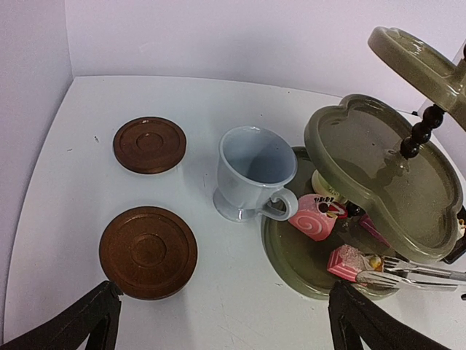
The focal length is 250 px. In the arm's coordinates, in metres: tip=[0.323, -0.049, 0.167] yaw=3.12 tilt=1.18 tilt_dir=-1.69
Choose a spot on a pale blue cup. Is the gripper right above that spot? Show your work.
Pale blue cup: at (253, 171)
Spot straight below the gripper: (189, 329)
Error right in the image ~ 0.063 m
Error up in the image ~ 0.186 m
Image right, in the arm's axes = (cos(yaw), sin(yaw)) = (cos(3.12), sin(3.12)) = (-1.000, 0.022)
Image up, in the arm's axes = (-sin(yaw), cos(yaw)) = (-0.022, -1.000)
Move = error right * image right + error up * image up = 0.063 * (-1.000, 0.022) + 0.186 * (-0.022, -1.000) = (-0.067, -0.185) m
New position = tip + move = (0.323, -0.049) + (-0.067, -0.185) = (0.256, -0.234) m
Length of the move = sqrt((-0.067)**2 + (-0.185)**2) = 0.197 m
Lined up (within 0.02 m)? 0.197 >= 0.02, so no
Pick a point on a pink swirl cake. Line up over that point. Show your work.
Pink swirl cake: at (314, 217)
Spot straight below the gripper: (189, 329)
Error right in the image ~ 0.137 m
Error up in the image ~ 0.125 m
Image right, in the arm's axes = (cos(yaw), sin(yaw)) = (cos(3.12), sin(3.12)) = (-1.000, 0.022)
Image up, in the arm's axes = (-sin(yaw), cos(yaw)) = (-0.022, -1.000)
Move = error right * image right + error up * image up = 0.137 * (-1.000, 0.022) + 0.125 * (-0.022, -1.000) = (-0.140, -0.122) m
New position = tip + move = (0.323, -0.049) + (-0.140, -0.122) = (0.183, -0.171) m
Length of the move = sqrt((-0.140)**2 + (-0.122)**2) = 0.186 m
Already lined up (within 0.02 m)? 0.186 >= 0.02, so no
